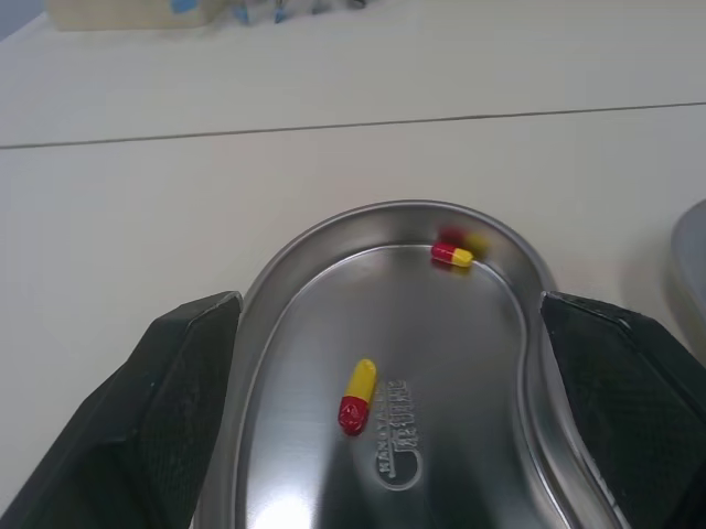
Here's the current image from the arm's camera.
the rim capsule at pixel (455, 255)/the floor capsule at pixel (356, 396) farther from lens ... the rim capsule
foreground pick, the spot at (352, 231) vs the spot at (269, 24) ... the spot at (352, 231)
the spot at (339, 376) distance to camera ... 15.8 cm
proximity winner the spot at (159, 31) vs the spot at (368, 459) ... the spot at (368, 459)
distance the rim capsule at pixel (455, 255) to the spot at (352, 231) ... 4.4 cm
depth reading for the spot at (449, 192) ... 22.3 cm
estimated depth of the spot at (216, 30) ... 42.2 cm
